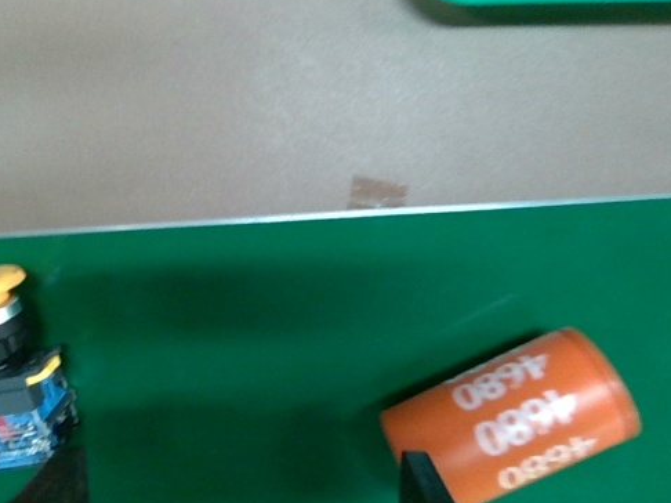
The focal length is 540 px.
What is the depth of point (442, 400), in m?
0.20
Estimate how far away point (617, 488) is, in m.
0.22
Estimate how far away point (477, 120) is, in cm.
27.0
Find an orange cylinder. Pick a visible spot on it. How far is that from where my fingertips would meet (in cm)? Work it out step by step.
Where the fingertips would meet: at (248, 465), depth ≈ 16.4 cm
Orange cylinder: at (511, 418), depth ≈ 18.8 cm
Ahead = object depth - fingertip depth = 18.8 - 16.4 = 2.4 cm
Right of the fingertips ≈ 9.1 cm
Down from the fingertips ≈ -0.7 cm
Straight-line distance = √(ahead² + right² + down²) = √(2.4² + 9.1² + (-0.7)²) = 9.4 cm
